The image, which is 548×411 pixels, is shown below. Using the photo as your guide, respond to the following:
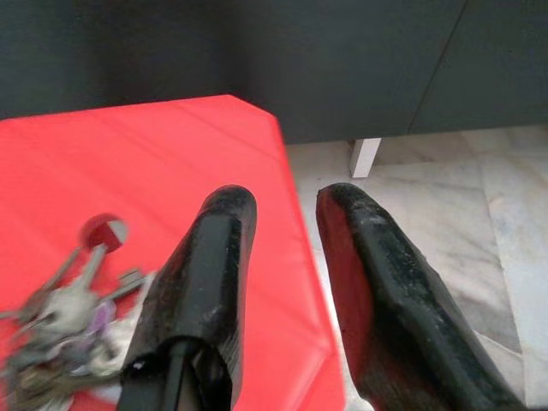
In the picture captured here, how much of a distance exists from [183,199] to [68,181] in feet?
0.282

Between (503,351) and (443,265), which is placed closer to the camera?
(503,351)

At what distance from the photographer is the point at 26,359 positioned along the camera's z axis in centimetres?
16.8

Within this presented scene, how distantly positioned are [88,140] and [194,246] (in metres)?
0.251

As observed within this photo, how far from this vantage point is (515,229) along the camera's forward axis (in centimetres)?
75.2

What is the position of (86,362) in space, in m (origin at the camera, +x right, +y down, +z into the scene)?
(-0.090, 0.078, 0.166)

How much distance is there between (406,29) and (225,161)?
1.115 ft

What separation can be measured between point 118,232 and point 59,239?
0.036 m

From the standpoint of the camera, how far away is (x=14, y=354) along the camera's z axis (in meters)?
0.171

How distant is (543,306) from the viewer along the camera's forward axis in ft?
2.145

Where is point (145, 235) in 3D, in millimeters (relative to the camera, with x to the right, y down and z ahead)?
(-80, 22, 220)

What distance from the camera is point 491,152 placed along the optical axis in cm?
87.5

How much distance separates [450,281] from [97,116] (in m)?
0.680

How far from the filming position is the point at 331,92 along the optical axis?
0.515 meters

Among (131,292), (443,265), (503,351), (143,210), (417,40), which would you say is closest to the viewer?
(131,292)

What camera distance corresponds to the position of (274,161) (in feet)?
0.862

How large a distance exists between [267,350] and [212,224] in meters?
0.134

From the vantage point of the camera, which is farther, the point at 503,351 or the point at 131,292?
the point at 503,351

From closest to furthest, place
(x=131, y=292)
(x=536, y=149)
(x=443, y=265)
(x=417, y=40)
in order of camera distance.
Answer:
1. (x=131, y=292)
2. (x=417, y=40)
3. (x=443, y=265)
4. (x=536, y=149)

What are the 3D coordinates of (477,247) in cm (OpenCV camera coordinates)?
(43.2, 10.0, 72.7)

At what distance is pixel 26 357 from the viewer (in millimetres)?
169

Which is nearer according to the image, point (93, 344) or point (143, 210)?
point (93, 344)

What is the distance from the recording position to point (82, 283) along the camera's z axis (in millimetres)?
191
